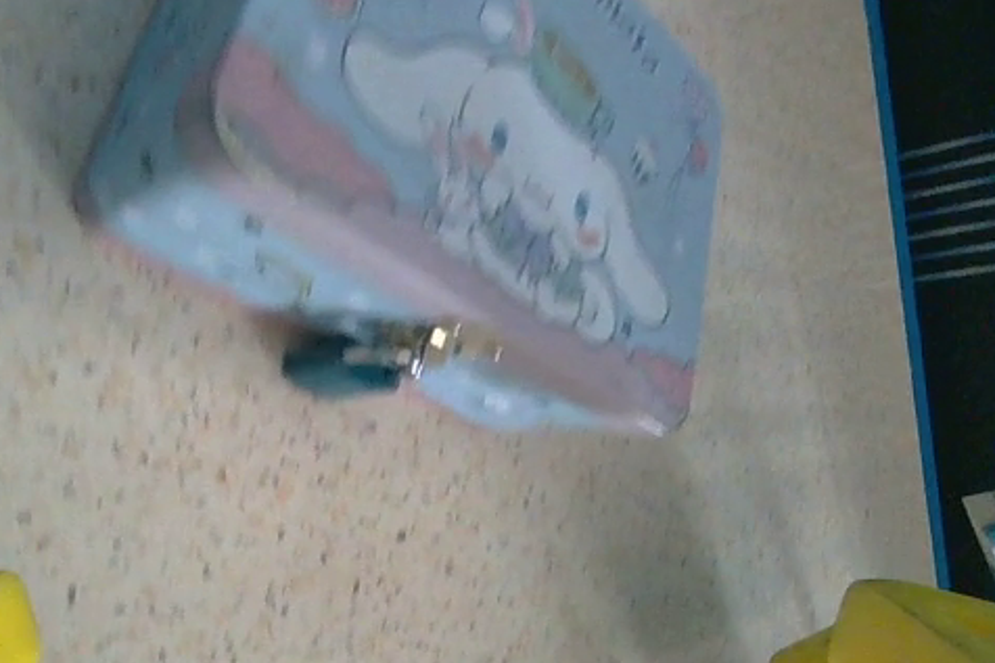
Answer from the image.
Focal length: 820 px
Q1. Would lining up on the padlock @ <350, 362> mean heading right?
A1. nope

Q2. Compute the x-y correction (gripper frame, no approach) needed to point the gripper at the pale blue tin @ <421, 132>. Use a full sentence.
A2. Move the gripper 0.1 inches to the left and 1.1 inches up.

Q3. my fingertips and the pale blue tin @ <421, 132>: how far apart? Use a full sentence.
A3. Right now, the pale blue tin @ <421, 132> is 4.7 inches from the gripper tips.

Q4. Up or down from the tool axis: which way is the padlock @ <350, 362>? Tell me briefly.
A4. You'd move down.

